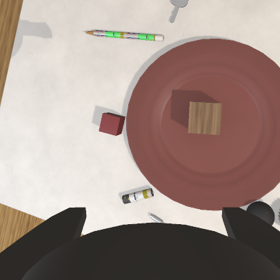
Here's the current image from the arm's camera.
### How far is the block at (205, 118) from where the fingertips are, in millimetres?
280 millimetres away.

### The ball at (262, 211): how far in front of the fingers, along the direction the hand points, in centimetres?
22.9 centimetres more.

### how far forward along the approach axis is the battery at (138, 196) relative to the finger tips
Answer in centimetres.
28.3 centimetres or so.

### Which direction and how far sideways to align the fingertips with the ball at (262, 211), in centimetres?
Estimate: 15.4 centimetres to the right.

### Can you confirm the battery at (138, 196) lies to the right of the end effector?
no

